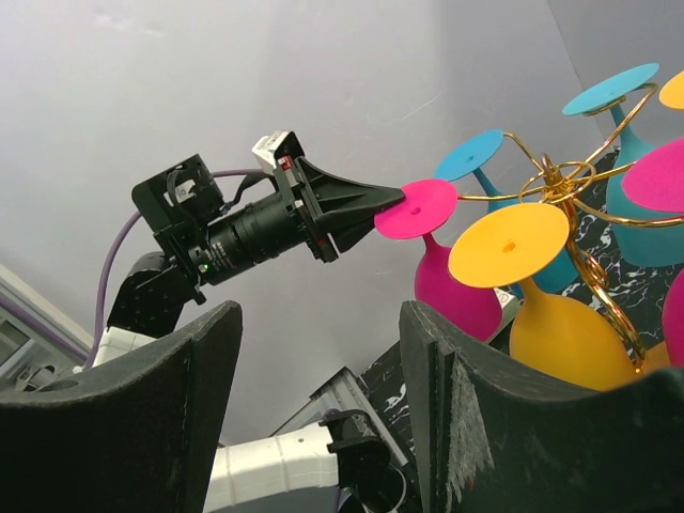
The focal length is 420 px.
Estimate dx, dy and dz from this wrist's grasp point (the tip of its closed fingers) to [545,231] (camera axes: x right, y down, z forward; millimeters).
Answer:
(128, -34, 99)

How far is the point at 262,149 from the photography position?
0.447 metres

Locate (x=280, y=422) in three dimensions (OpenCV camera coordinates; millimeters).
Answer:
(-126, 328, 848)

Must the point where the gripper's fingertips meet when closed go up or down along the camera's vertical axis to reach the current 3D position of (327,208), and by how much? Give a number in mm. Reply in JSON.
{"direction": "up", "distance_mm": 64}

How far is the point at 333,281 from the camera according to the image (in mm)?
800

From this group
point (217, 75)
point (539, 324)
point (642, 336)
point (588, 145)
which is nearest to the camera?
point (539, 324)

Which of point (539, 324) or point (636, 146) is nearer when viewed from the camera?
point (539, 324)

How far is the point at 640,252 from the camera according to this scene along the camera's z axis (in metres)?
0.390

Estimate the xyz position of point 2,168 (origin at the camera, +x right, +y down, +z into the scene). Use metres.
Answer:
(-0.496, -0.135, 0.606)

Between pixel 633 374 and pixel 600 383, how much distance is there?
35mm

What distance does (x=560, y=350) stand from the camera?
27.4 centimetres

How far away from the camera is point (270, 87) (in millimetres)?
681

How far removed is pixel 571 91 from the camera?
33.29 inches

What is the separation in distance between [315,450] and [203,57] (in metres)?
0.586

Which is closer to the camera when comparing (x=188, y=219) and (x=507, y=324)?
(x=188, y=219)

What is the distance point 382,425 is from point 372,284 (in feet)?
0.866

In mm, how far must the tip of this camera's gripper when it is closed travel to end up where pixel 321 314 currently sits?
668

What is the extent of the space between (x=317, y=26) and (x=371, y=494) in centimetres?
69.2

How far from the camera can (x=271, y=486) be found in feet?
1.589

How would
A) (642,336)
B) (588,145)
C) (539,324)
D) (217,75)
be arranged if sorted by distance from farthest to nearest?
(588,145), (217,75), (642,336), (539,324)

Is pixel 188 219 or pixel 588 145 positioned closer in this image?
pixel 188 219

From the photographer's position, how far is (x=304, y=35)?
0.675 m

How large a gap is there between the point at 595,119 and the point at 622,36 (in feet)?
0.621

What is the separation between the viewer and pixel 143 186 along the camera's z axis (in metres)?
0.363

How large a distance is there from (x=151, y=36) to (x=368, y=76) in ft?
1.129

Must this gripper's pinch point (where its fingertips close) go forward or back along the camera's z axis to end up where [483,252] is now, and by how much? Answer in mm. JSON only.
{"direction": "forward", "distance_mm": 119}

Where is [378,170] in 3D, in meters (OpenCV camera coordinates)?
(0.066, -0.165, 0.770)
